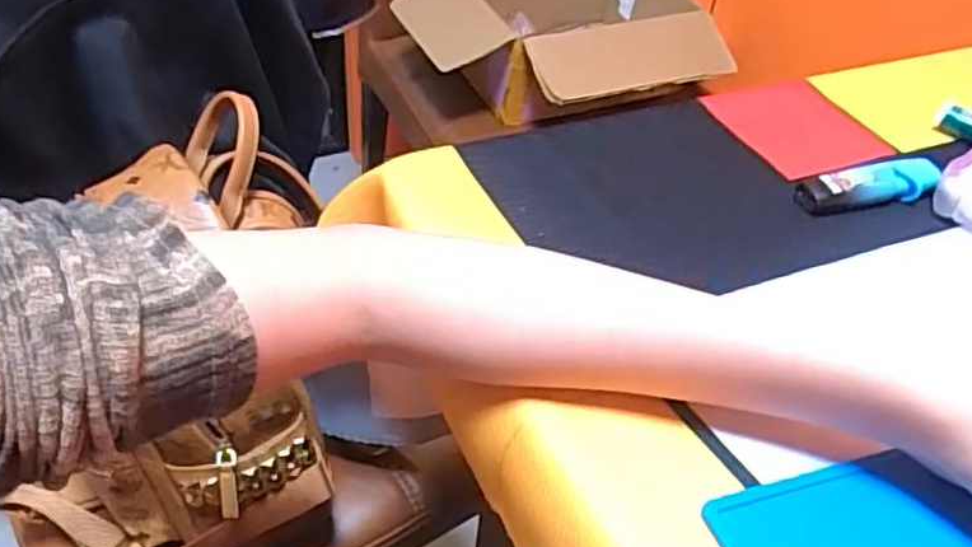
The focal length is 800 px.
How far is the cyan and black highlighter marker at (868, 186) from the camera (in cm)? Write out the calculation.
Edges: (796, 195), (941, 175)
Actual size parallel to the image plane ≈ 8.2 cm
Size in pixels = √((941 − 796)² + (195 − 175)²) = 146 px
Depth = focal length × actual size ÷ size in pixels = 800 × 8.2 ÷ 146 = 44.9 cm
